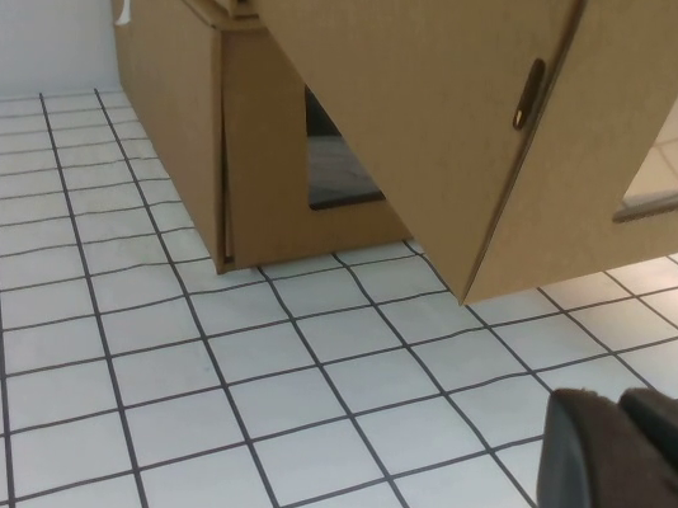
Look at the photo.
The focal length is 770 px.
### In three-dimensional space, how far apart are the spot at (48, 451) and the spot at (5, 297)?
4.3 inches

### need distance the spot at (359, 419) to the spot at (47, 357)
5.2 inches

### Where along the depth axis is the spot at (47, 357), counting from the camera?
12.5 inches

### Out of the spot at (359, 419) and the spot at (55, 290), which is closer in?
the spot at (359, 419)

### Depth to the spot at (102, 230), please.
16.2 inches

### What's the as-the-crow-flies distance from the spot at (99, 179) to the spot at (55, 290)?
4.8 inches

